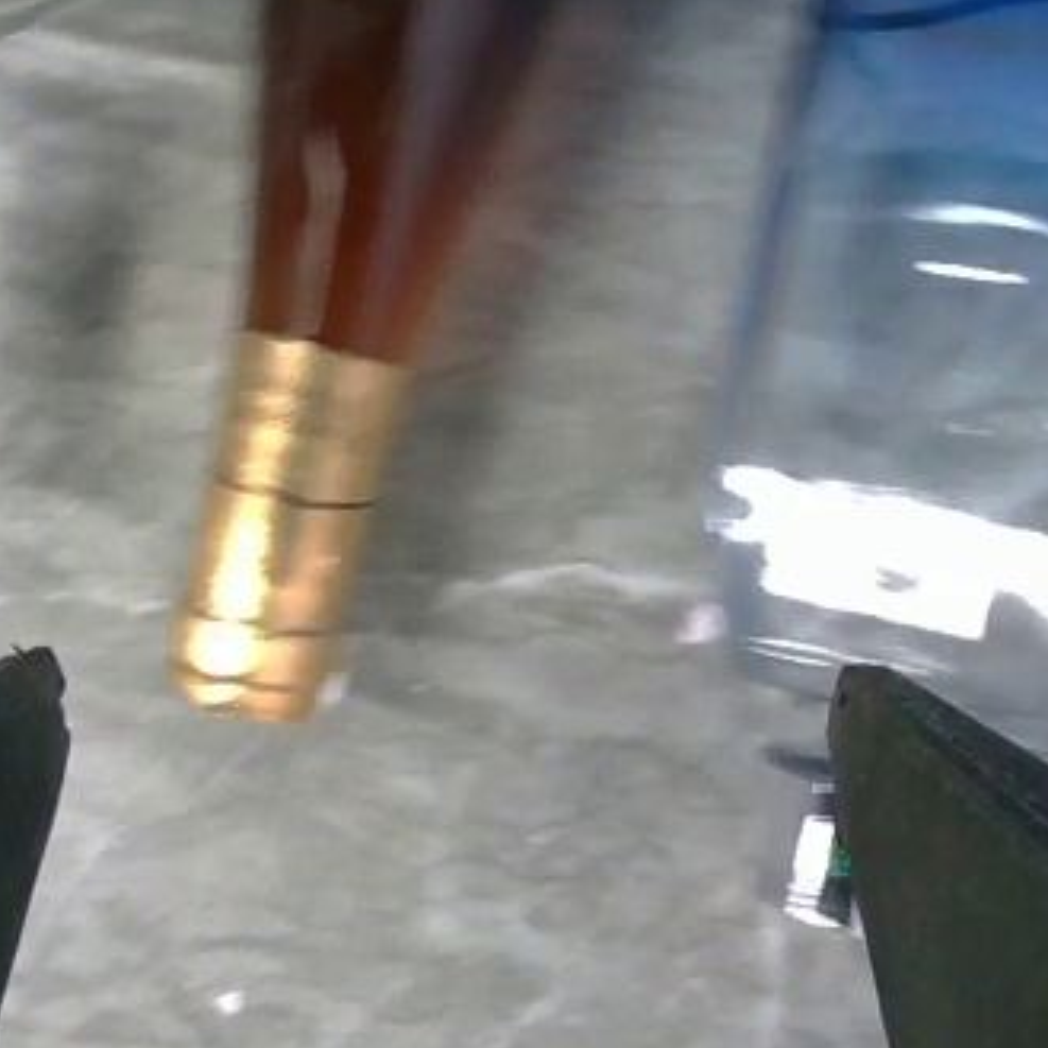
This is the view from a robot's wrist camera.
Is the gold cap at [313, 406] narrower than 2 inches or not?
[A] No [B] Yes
[B] Yes
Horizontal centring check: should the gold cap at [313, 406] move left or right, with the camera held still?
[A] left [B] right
[B] right
